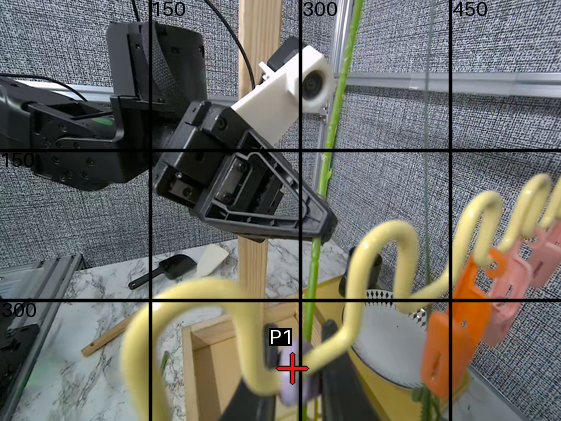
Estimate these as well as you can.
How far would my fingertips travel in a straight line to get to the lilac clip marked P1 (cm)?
2.6 cm
